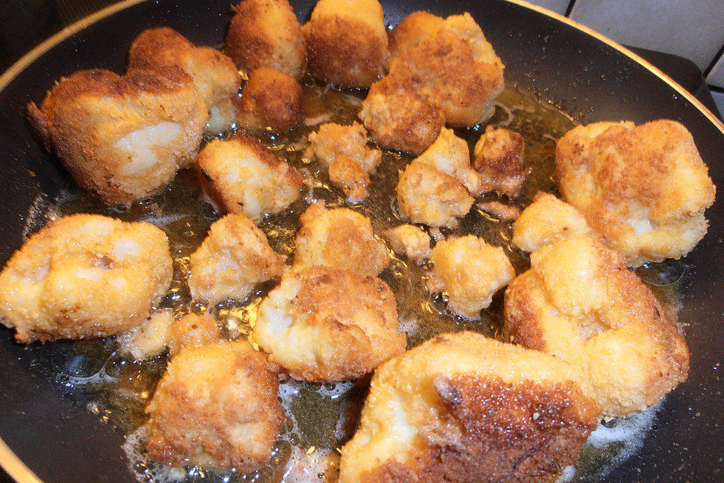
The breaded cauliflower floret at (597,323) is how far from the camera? 20.2 centimetres
